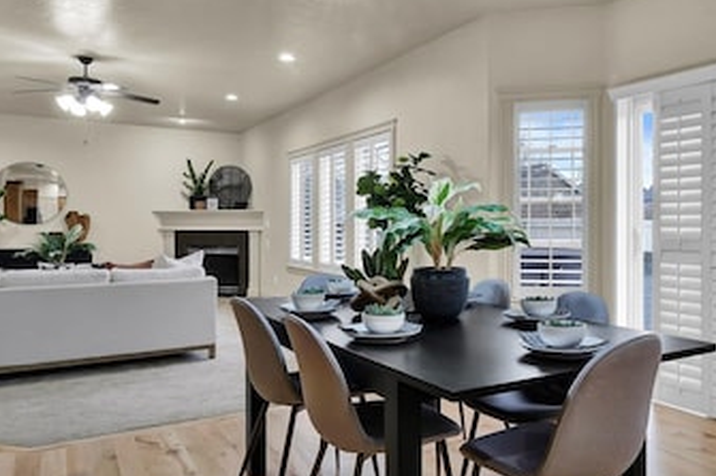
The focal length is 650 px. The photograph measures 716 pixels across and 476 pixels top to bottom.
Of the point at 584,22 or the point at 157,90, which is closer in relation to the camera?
the point at 584,22

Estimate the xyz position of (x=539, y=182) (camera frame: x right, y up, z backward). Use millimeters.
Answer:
(1255, 383, -4282)

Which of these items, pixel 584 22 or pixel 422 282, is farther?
pixel 584 22

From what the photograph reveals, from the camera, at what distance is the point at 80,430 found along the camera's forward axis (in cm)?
384

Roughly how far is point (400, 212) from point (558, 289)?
2270 mm

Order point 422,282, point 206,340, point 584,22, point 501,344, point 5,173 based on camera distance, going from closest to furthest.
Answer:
point 501,344, point 422,282, point 584,22, point 206,340, point 5,173

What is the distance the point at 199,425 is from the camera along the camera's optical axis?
12.5ft

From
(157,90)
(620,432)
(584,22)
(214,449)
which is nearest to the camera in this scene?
(620,432)

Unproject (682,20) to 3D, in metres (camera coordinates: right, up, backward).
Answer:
(1.93, 1.29, -3.54)

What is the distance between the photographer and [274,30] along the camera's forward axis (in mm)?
4979

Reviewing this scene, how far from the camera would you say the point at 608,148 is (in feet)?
13.3

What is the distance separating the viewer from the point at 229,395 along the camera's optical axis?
442 cm

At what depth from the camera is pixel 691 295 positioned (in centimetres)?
354

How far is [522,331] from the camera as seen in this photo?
2204mm

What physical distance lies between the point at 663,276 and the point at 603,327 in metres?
1.76

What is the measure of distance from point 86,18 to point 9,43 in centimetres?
116

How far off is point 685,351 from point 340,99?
5.42m

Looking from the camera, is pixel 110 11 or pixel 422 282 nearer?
pixel 422 282

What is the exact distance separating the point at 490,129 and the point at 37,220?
7.06m

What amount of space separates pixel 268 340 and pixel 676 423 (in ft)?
7.96

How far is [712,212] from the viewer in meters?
3.38

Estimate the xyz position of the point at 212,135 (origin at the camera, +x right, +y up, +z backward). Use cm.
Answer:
(-214, 158, -1010)

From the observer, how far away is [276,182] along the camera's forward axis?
8.85 meters
